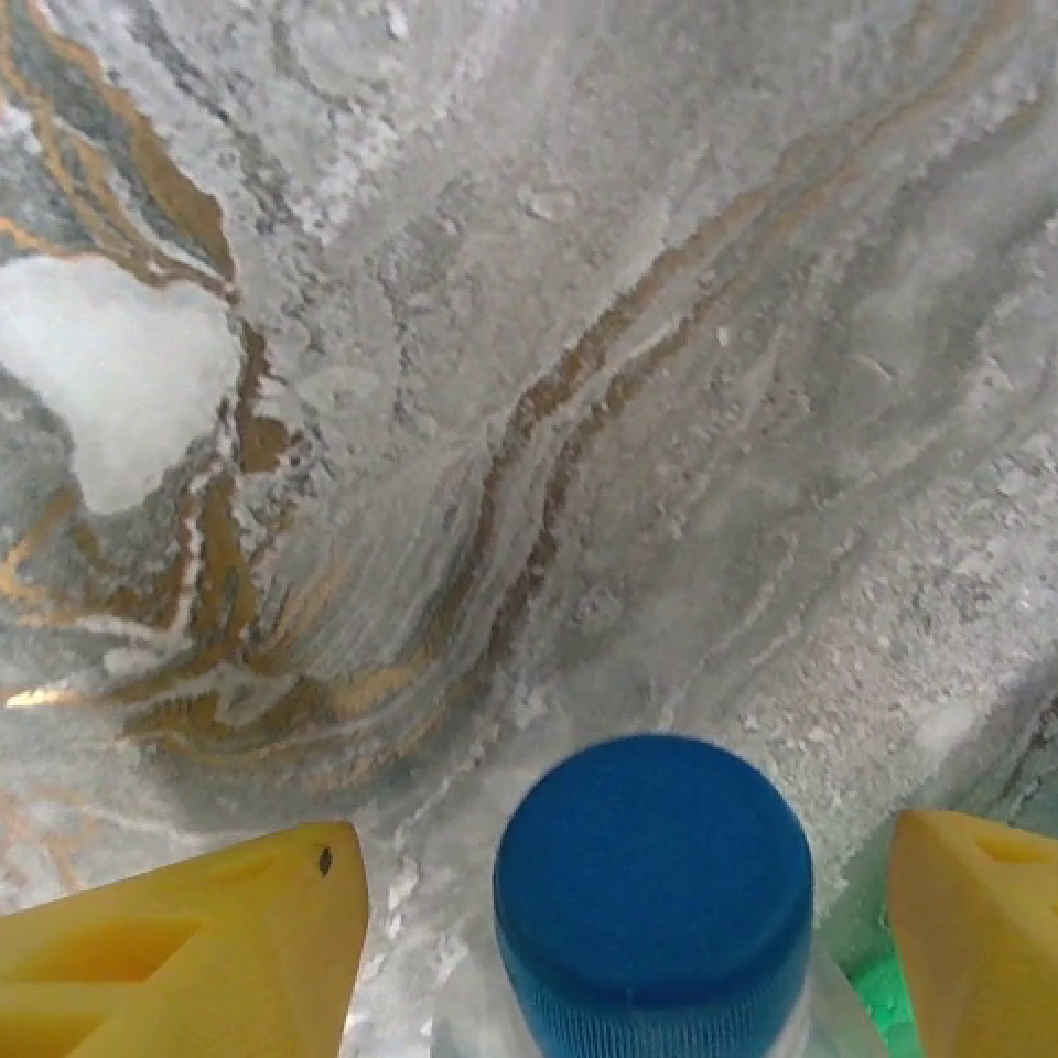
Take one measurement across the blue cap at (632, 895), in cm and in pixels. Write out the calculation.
True size: about 2.8 cm
Endpoints: (494, 895), (812, 895)
Apparent size = 812 - 494 = 318 px
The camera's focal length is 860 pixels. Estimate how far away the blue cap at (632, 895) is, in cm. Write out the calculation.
Depth = focal length * true size / apparent size = 860 * 2.8 / 318 = 7.6 cm
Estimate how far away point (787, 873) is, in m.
0.08
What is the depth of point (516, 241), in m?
0.07
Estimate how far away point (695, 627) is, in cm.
10.6
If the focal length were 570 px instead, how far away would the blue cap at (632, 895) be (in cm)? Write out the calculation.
Depth = focal length * true size / apparent size = 570 * 2.8 / 318 = 5.0 cm
